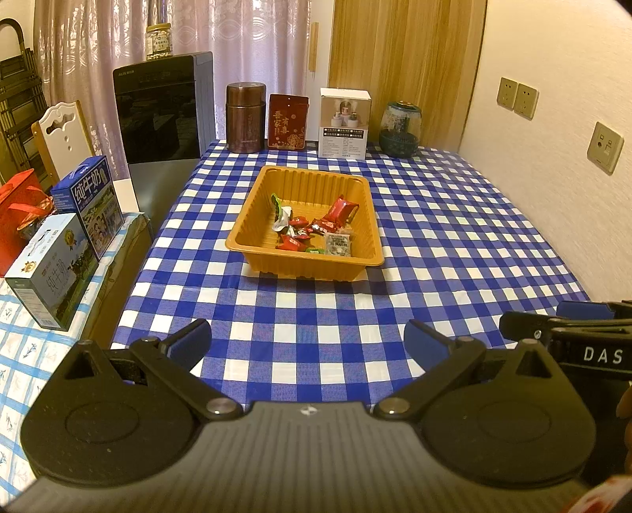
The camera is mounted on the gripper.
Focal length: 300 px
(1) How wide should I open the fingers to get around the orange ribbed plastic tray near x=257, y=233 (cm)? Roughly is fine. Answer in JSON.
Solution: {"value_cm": 21}
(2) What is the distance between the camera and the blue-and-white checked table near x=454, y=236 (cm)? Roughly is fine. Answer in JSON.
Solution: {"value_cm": 55}
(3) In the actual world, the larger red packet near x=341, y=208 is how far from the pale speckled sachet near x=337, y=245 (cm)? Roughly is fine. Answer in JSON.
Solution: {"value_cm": 9}
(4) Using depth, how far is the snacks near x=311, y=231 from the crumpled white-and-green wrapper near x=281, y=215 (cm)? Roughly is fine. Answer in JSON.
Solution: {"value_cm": 6}
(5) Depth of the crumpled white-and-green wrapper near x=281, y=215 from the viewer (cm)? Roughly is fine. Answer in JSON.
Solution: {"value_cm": 52}
